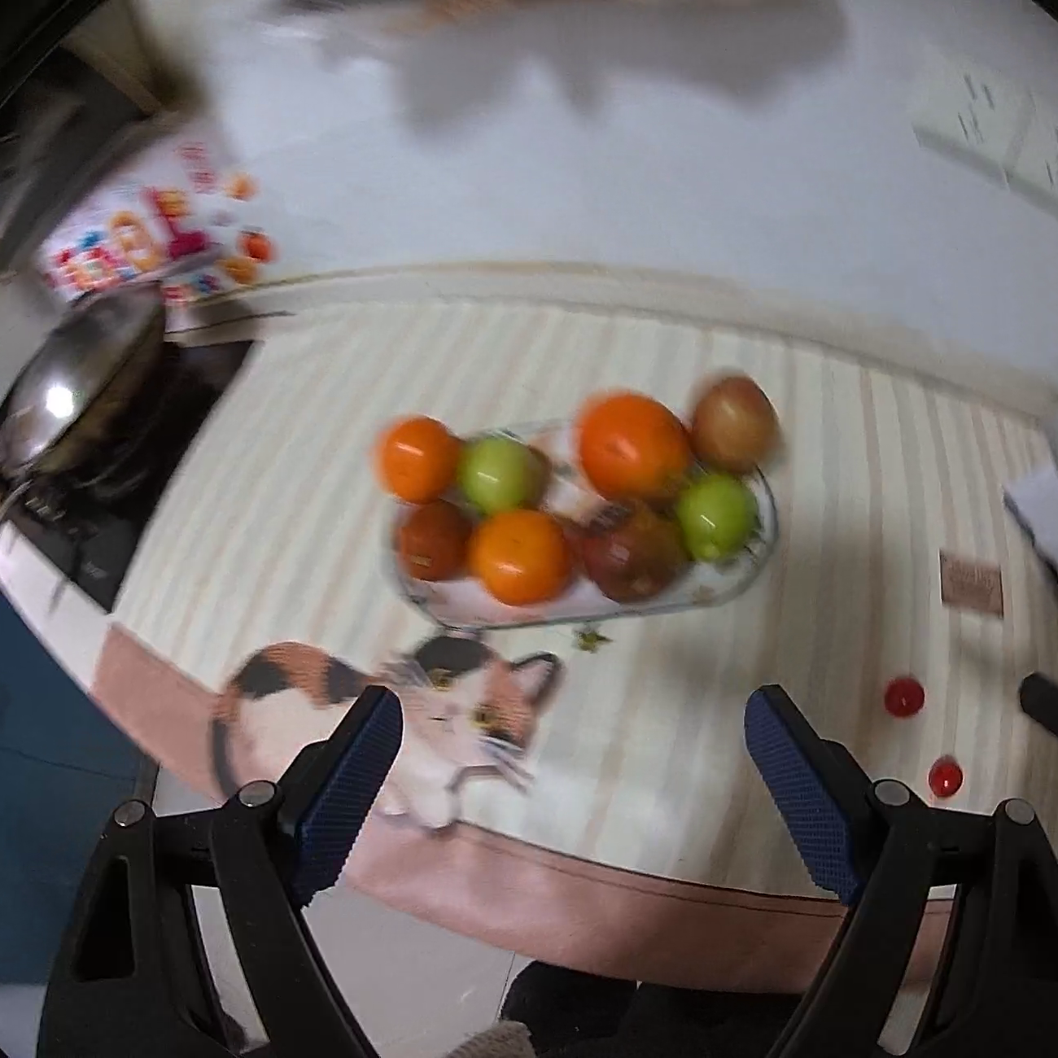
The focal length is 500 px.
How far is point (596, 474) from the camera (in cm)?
31.7
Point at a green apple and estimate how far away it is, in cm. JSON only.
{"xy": [719, 509], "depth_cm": 29.6}
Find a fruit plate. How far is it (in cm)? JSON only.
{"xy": [456, 604], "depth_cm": 33.1}
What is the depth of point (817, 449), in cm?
37.8
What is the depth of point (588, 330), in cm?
45.8
